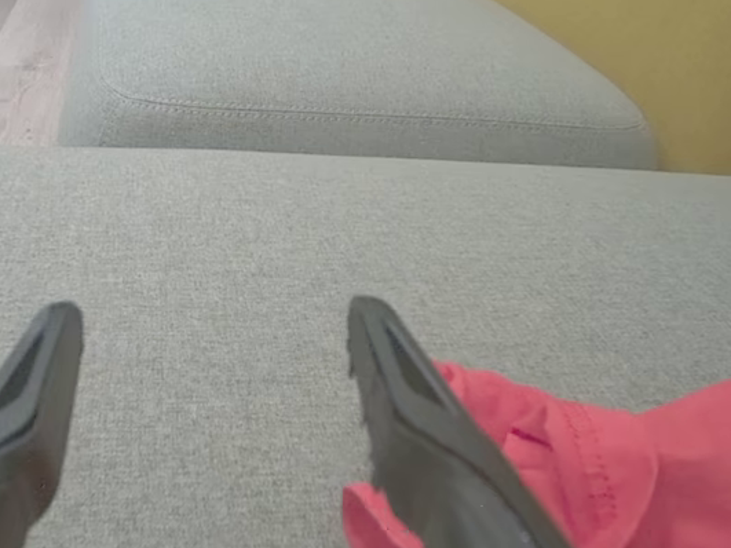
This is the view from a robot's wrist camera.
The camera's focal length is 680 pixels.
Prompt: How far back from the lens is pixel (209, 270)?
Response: About 28.4 cm.

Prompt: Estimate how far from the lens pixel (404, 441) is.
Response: About 8.3 cm.

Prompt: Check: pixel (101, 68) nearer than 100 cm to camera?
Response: Yes.

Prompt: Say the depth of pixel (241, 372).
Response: About 23.8 cm.

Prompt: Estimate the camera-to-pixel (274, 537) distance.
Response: About 19.1 cm.

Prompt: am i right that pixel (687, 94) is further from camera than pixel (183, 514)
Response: Yes.

